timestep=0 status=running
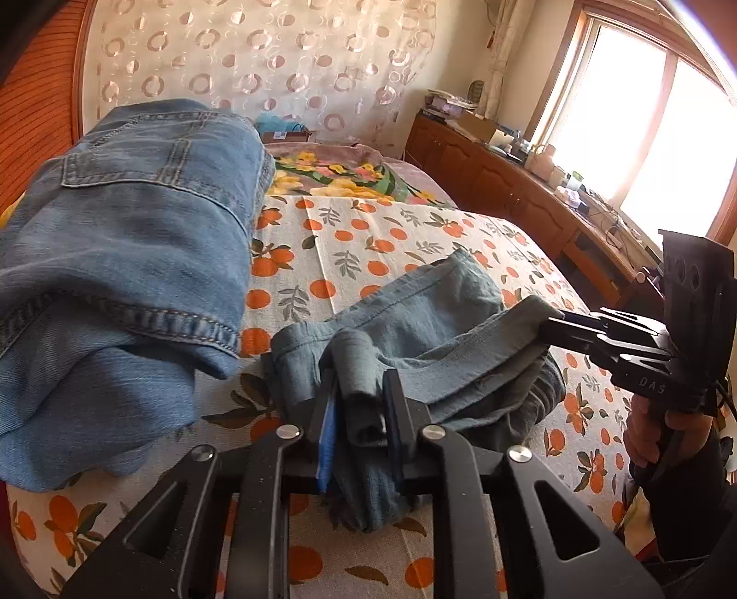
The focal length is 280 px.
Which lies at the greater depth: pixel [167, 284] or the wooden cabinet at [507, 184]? the wooden cabinet at [507, 184]
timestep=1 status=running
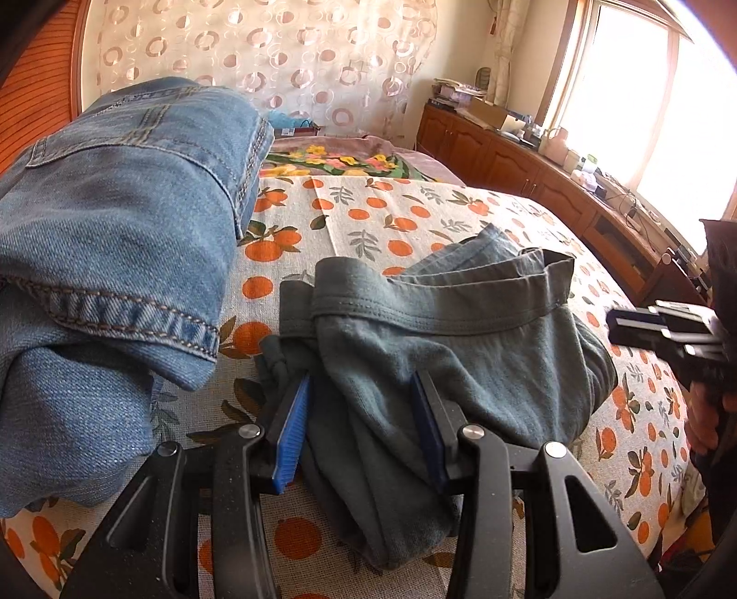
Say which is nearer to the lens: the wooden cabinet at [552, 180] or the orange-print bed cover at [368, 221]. the orange-print bed cover
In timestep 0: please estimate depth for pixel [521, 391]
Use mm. ~161 millimeters
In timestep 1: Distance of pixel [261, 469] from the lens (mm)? ~66 millimeters
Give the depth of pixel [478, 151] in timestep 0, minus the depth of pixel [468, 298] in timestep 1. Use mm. 1300 millimeters
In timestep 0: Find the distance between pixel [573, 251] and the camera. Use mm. ~1082 millimeters
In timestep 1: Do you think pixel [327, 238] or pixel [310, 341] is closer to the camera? pixel [310, 341]
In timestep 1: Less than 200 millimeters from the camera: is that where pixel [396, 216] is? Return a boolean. false
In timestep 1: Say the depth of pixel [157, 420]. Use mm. ~103 millimeters
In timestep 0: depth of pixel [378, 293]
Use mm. ~230 millimeters
